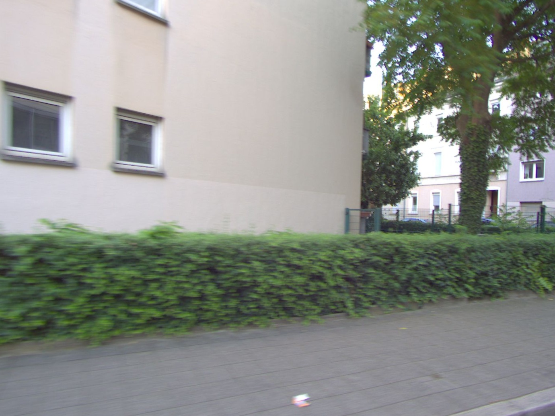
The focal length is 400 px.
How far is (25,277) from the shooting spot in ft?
12.9

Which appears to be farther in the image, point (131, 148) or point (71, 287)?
point (131, 148)

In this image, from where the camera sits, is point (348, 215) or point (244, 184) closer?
point (244, 184)

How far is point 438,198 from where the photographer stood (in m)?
34.8

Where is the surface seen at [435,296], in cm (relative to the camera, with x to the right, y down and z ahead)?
(255, 136, 622)

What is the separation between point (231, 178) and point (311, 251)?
427cm

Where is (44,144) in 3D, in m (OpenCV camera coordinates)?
(-4.29, -1.13, 7.56)

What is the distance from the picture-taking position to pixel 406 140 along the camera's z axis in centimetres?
1954

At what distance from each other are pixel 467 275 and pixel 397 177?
13.8 meters

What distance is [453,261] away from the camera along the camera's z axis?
248 inches

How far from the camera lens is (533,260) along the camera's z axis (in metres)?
7.21

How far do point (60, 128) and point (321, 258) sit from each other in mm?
4698

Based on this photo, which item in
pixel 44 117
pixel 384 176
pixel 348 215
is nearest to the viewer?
pixel 44 117

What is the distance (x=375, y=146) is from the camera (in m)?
19.5

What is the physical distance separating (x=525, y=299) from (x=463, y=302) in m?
1.50

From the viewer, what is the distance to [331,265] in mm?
5305

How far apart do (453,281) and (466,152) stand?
5.33 metres

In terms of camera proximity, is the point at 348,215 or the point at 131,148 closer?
the point at 131,148

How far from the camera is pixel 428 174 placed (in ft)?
118

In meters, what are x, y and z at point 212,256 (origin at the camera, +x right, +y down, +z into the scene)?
(-0.76, 0.54, 4.64)

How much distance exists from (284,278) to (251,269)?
0.49 m

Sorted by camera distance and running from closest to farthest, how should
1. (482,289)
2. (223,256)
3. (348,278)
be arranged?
1. (223,256)
2. (348,278)
3. (482,289)

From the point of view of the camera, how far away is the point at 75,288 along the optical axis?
421 cm
